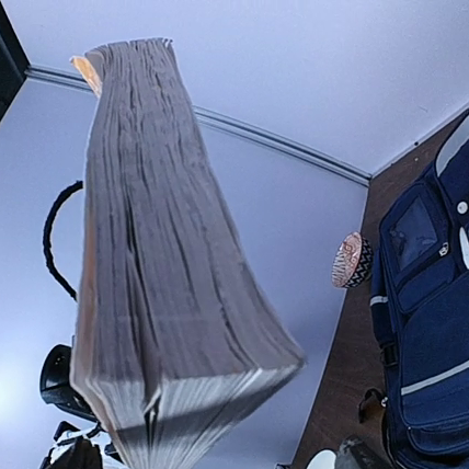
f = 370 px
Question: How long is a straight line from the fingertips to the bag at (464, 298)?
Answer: I estimate 356 mm.

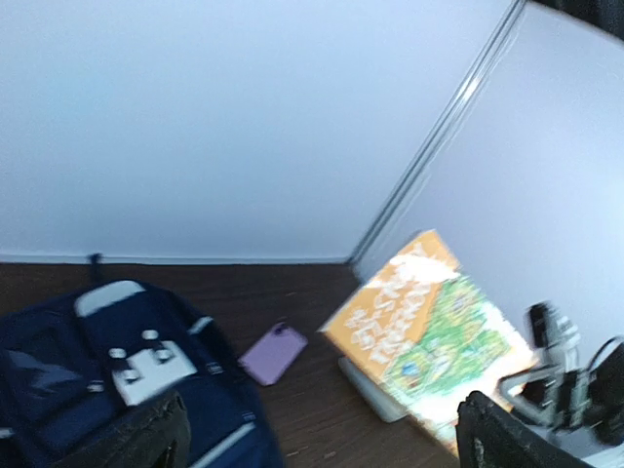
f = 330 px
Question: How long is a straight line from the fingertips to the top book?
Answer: I estimate 190 mm.

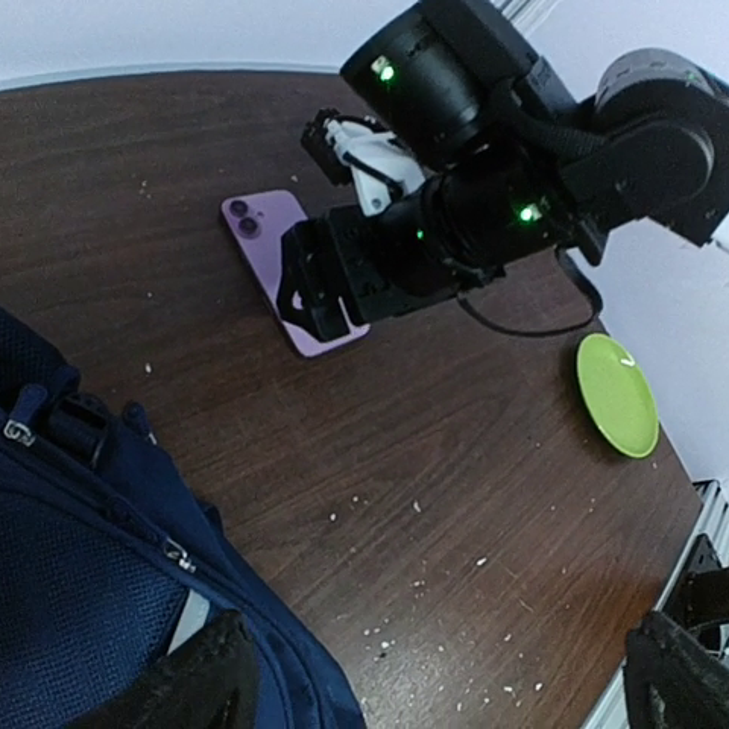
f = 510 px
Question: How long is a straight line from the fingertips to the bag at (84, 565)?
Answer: I estimate 134 mm.

